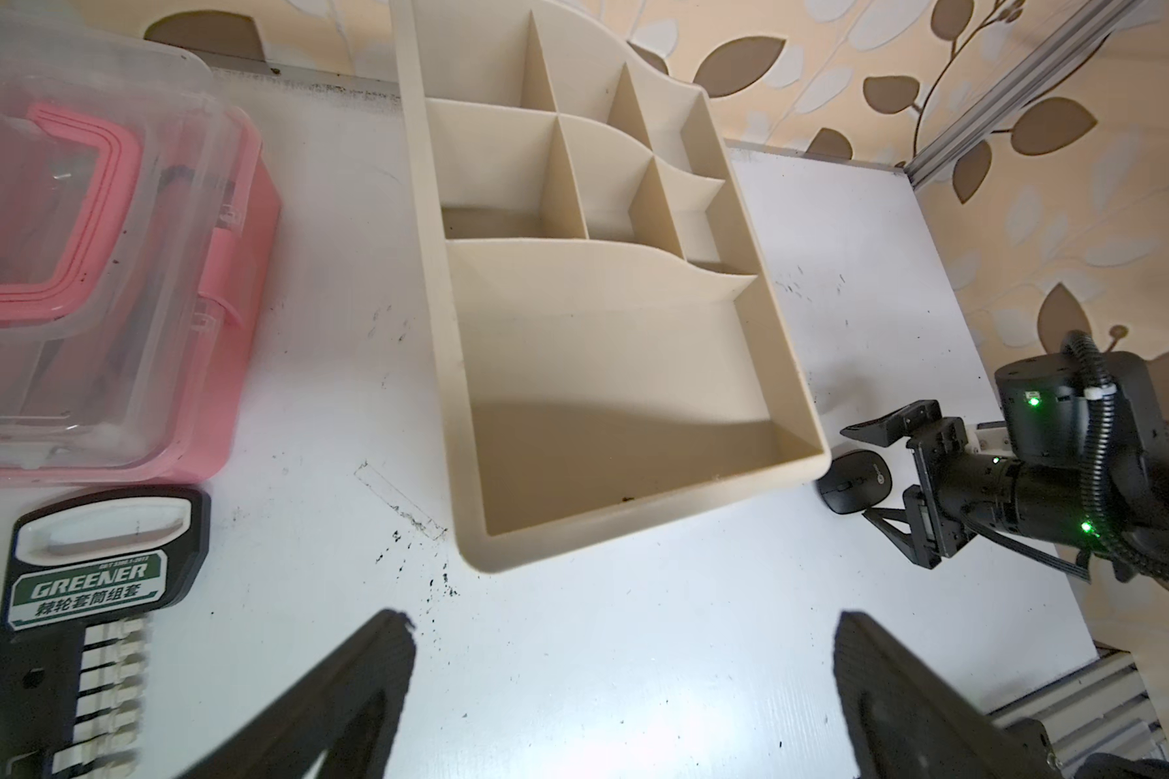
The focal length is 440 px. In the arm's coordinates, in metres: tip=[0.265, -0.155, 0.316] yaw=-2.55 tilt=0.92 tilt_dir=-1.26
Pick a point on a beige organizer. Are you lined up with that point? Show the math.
Beige organizer: at (624, 397)
Spot straight below the gripper: (497, 599)
Gap right in the image: about 0.025 m
Gap up in the image: about 0.081 m
Image right, in the arm's axes = (cos(yaw), sin(yaw)) = (cos(-2.55), sin(-2.55)) = (-0.830, -0.558)
Image up, in the arm's axes = (-sin(yaw), cos(yaw)) = (0.558, -0.830)
Move = gap right * image right + gap up * image up = 0.025 * (-0.830, -0.558) + 0.081 * (0.558, -0.830) = (0.024, -0.081) m
Target = tip + move = (0.265, -0.155) + (0.024, -0.081) = (0.289, -0.236) m
Length of the move = sqrt(0.024^2 + (-0.081)^2) = 0.084 m
Lined up (within 0.02 m)? 0.084 >= 0.02, so no
